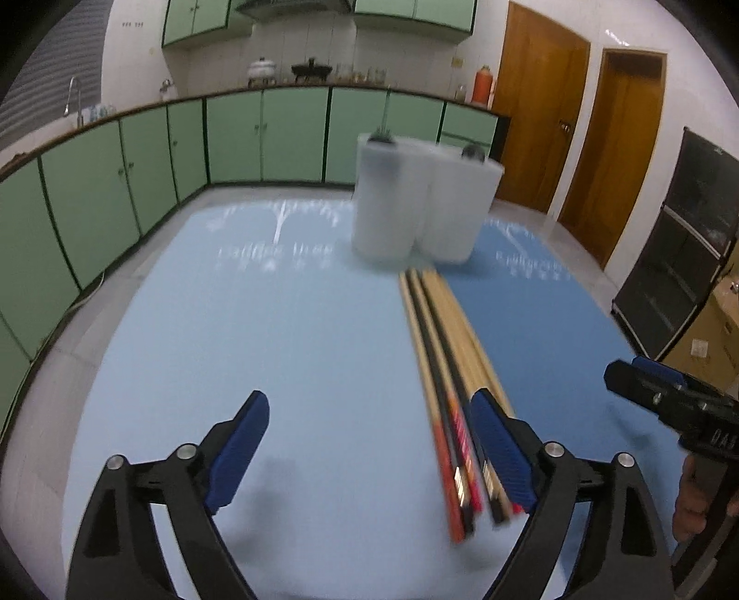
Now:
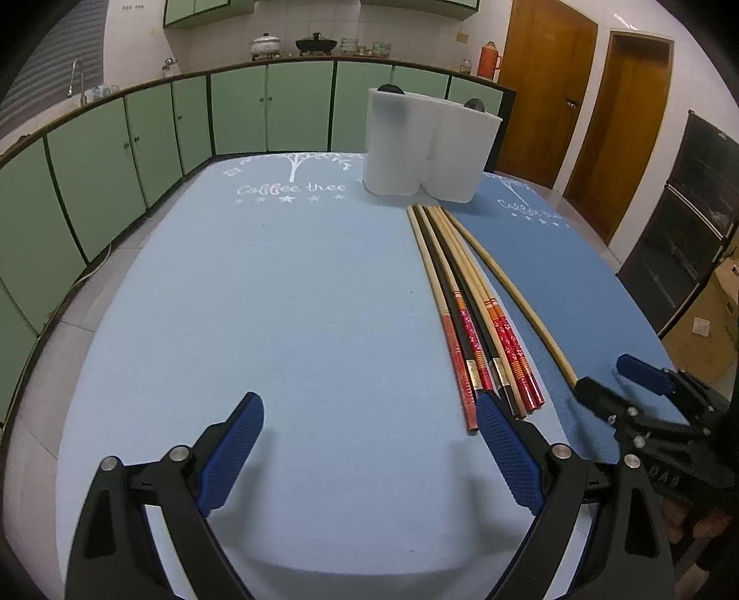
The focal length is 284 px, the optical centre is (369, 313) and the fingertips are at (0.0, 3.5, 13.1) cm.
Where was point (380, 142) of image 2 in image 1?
[370, 200]
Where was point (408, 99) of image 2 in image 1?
[400, 153]
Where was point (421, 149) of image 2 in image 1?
[415, 206]
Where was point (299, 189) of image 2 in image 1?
[283, 252]
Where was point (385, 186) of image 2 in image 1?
[376, 246]
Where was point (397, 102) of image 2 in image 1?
[389, 157]
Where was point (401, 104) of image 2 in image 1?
[393, 159]
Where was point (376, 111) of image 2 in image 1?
[366, 166]
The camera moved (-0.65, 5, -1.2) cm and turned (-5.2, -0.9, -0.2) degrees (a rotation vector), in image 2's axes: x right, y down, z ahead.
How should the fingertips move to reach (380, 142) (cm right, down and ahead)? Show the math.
Match in image 1: (370, 200)
Lens distortion: too large to triangulate
Depth by eye ≈ 26.1 cm
Right of the camera ≈ 1.1 cm
Down from the camera ≈ -18.2 cm
From the fingertips = (right, down, depth) − fingertips = (1.1, -18.2, 26.1) − (0.0, 3.5, 13.1) = (1.1, -21.7, 13.0) cm
Between the fingers? no
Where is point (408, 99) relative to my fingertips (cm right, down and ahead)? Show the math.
Match in image 1: (400, 153)
Lens distortion: too large to triangulate
Depth by eye ≈ 21.7 cm
Right of the camera ≈ 3.9 cm
Down from the camera ≈ -21.1 cm
From the fingertips = (right, down, depth) − fingertips = (3.9, -21.1, 21.7) − (0.0, 3.5, 13.1) = (3.9, -24.6, 8.6) cm
Between the fingers? no
